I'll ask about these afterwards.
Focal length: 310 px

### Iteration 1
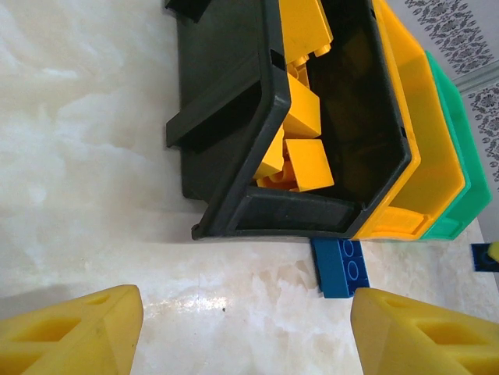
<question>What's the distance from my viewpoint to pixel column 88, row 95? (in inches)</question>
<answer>5.5 in.</answer>
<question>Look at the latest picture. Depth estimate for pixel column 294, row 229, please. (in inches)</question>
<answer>6.5 in.</answer>

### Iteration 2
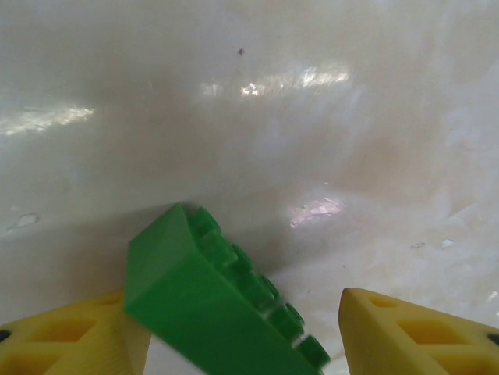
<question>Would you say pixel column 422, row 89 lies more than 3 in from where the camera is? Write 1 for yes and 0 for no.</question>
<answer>1</answer>
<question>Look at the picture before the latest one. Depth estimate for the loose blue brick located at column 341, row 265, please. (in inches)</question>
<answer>8.0 in.</answer>
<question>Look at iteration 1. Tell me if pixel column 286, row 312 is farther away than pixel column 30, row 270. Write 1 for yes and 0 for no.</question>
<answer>1</answer>
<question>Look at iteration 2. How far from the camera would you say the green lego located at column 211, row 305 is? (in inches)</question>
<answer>2.7 in.</answer>
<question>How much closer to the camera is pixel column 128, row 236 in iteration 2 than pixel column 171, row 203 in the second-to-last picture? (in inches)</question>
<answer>2.6 in.</answer>
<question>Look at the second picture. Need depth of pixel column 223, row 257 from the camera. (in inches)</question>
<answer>2.7 in.</answer>
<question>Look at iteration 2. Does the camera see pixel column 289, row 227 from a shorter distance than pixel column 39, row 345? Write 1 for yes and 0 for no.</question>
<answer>0</answer>
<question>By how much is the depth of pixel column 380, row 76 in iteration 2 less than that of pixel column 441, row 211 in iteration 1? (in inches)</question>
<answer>6.7 in.</answer>
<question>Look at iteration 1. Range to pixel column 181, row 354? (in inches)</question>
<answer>5.5 in.</answer>
